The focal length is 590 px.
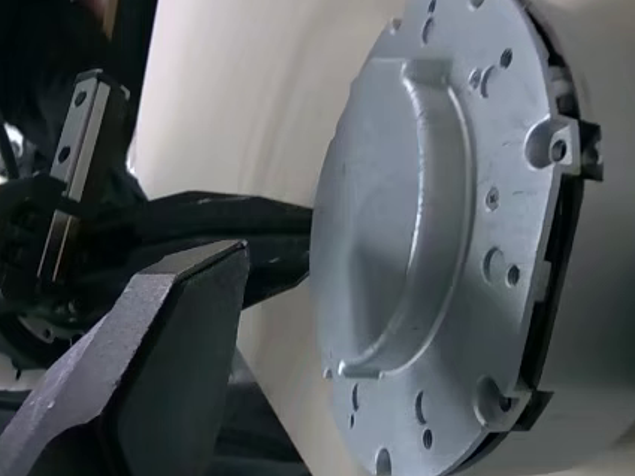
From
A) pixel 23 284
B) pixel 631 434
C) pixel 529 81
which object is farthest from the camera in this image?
pixel 23 284

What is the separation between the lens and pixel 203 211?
17.5cm

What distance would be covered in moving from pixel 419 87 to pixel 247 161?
20.0 cm

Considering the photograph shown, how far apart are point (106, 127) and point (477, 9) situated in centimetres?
14.2

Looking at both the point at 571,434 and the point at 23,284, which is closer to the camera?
the point at 571,434

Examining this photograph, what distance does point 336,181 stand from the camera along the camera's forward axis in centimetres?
13.1

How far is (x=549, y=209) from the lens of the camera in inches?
2.79

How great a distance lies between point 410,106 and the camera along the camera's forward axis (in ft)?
0.318

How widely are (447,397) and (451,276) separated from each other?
0.018 meters

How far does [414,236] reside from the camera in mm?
93

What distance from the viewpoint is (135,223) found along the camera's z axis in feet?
0.573

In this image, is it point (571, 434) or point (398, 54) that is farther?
point (398, 54)

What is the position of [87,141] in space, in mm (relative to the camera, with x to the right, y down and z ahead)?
(-71, -31, 188)

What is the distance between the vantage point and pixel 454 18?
95mm

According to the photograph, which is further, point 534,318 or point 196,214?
point 196,214

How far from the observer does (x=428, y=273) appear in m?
0.091

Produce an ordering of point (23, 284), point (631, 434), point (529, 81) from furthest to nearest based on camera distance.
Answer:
point (23, 284), point (631, 434), point (529, 81)

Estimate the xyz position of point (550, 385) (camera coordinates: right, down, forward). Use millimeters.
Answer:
(32, 20, 80)

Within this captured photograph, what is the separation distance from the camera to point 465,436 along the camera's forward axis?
3.29 inches

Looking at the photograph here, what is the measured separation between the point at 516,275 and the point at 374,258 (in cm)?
3.4

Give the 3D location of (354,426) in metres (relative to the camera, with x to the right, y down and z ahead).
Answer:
(0.008, 0.037, 0.119)

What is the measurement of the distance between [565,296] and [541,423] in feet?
0.069

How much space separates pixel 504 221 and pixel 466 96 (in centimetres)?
2.4
